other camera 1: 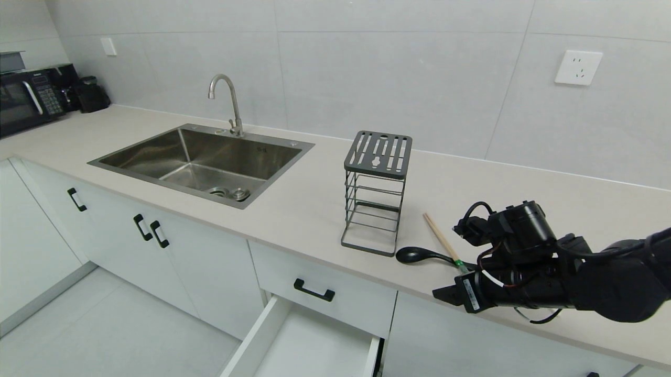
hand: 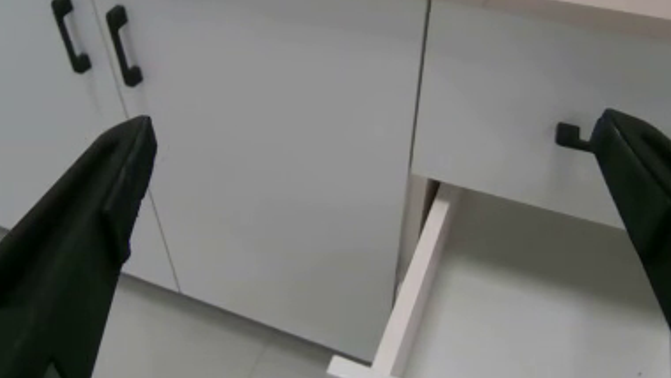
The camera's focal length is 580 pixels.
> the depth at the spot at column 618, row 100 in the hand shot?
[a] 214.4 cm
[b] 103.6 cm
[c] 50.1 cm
[c]
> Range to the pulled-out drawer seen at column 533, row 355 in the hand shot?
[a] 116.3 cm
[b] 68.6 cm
[b]
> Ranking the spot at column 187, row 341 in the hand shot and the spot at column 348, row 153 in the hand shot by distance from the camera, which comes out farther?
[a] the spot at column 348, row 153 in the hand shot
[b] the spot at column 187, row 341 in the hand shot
[b]
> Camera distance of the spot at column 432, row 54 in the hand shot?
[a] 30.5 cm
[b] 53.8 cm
[b]
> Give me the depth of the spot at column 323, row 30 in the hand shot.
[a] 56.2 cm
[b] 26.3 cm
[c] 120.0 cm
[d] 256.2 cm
[a]
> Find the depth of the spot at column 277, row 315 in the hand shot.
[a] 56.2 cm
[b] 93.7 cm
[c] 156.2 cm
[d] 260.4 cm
[b]
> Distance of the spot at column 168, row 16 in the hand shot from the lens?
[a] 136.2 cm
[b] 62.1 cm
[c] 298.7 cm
[b]
